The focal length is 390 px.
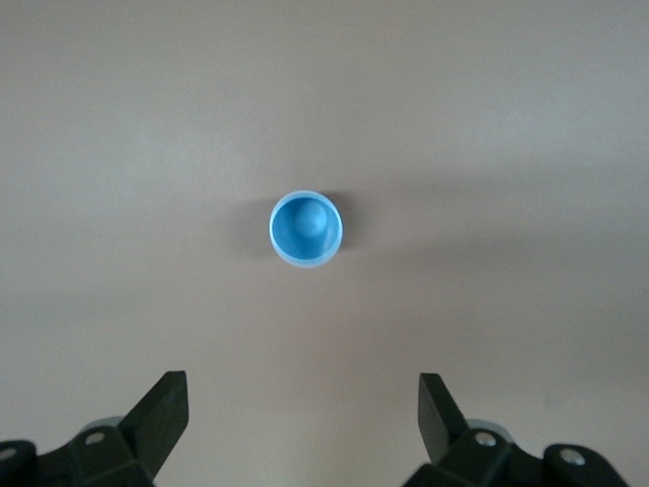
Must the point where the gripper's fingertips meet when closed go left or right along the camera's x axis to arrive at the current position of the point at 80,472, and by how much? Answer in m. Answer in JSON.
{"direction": "left", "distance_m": 0.050}

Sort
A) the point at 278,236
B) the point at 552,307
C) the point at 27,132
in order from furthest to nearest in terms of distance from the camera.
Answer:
the point at 552,307 → the point at 27,132 → the point at 278,236

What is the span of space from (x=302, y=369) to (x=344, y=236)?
19.7 centimetres

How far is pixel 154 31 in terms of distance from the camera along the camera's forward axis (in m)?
0.468

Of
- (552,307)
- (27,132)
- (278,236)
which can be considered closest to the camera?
(278,236)

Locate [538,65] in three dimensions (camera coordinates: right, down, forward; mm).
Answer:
(265, -228, 488)

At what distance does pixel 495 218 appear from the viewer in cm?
52.1

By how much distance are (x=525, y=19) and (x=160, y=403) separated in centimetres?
56.6

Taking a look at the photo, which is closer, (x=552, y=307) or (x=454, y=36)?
(x=454, y=36)

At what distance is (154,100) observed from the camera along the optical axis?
48.2 cm

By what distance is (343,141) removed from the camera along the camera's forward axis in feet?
1.632

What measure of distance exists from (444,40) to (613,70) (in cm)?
21.9

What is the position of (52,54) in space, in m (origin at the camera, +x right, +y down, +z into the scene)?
(-0.331, -0.233, 0.469)

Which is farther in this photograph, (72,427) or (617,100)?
(72,427)

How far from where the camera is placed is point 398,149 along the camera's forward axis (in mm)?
501

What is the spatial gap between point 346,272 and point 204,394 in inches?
10.50

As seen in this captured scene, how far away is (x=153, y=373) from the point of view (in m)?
0.547

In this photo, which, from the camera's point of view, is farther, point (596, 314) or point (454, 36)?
point (596, 314)

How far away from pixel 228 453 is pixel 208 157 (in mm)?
422

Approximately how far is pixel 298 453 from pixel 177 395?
499mm

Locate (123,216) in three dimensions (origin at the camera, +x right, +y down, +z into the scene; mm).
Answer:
(-265, -41, 506)

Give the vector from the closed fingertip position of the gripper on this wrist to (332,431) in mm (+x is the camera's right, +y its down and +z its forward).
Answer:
(17, 206, 407)

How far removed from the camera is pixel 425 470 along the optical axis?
8.8 cm

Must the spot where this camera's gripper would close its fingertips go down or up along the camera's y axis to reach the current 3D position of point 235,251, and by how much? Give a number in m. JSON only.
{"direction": "up", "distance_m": 0.058}

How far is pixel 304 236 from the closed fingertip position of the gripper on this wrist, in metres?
0.353

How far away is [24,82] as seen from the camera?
1.553 ft

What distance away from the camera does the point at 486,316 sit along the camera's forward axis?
54.6cm
